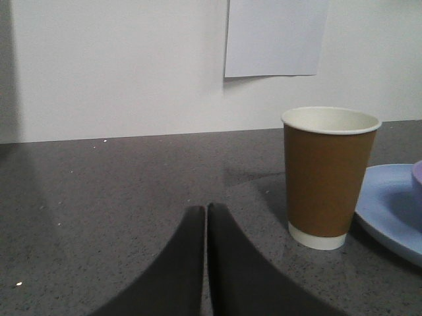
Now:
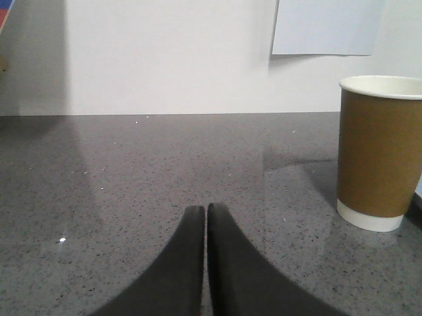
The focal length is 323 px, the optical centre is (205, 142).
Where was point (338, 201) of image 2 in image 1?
[289, 222]
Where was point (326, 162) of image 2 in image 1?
[278, 181]
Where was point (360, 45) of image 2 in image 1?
[306, 66]
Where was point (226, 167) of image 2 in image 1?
[185, 192]
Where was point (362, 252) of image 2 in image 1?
[311, 272]
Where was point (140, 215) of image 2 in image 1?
[99, 251]
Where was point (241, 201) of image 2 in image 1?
hidden
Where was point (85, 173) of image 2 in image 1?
[41, 208]
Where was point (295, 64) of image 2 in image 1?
[248, 85]
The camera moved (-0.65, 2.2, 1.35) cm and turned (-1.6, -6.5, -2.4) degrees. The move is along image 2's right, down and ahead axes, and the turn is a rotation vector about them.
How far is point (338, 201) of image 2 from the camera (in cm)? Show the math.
Same point in image 1: (289, 222)
Lens distortion: small
With the camera's turn undone = (289, 222) rotated by (1.6, 6.5, 2.4) degrees = (325, 220)
Shift in y = 220 - 201 = 19 px
Pixels from centre = 220 - 142 = 78 px
Depth = (focal length * move down - pixels from centre * move ahead) / shift = (323 * 2.2 - 78 * 1.35) / 19 = (710.6 - 105.3) / 19 = 605.3 / 19 = 31.9 cm
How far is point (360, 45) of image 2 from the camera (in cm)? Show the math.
Same point in image 1: (306, 66)
Lens distortion: small
With the camera's turn undone = (306, 66) rotated by (1.6, 6.5, 2.4) degrees = (352, 58)
Shift in y = 58 - 45 = 13 px
Pixels from centre = 58 - 142 = -84 px
Depth = (focal length * move down - pixels from centre * move ahead) / shift = (323 * 2.2 - (-84) * 1.35) / 13 = (710.6 - (-113.4)) / 13 = 824 / 13 = 63.4 cm
